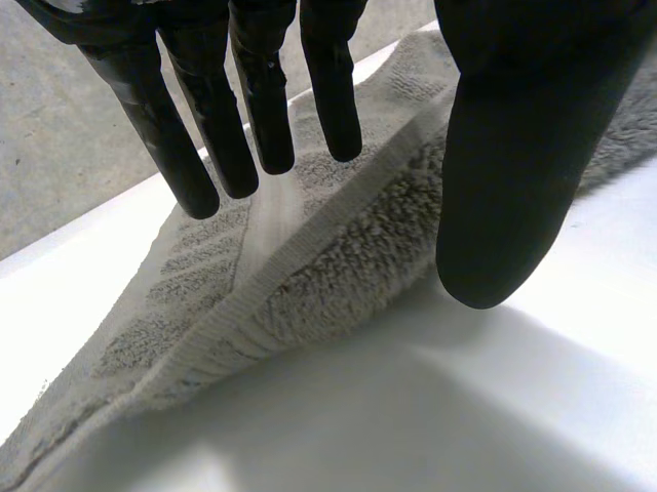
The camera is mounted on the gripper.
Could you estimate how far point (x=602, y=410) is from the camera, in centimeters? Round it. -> 16 centimeters
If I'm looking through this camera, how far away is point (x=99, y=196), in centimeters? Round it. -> 59 centimeters
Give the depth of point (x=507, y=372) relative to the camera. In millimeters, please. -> 185 millimeters
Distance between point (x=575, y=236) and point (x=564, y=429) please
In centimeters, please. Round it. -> 12 centimeters
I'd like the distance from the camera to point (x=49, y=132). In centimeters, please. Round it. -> 54 centimeters
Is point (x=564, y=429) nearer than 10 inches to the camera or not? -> yes
